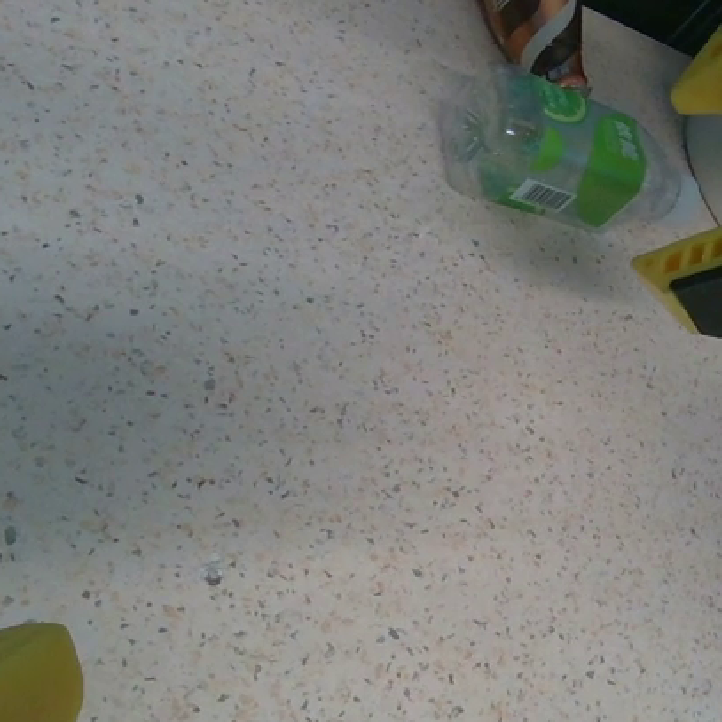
Input: Work out how far left or right the green bottle @ x=559, y=155 is from the claw.
(1) 2.7 inches left
(2) 2.7 inches right
Output: 2
Input: What's the range from the camera to the green bottle @ x=559, y=155?
(1) 7.5 inches
(2) 13.7 inches
(3) 4.1 inches
Output: 2
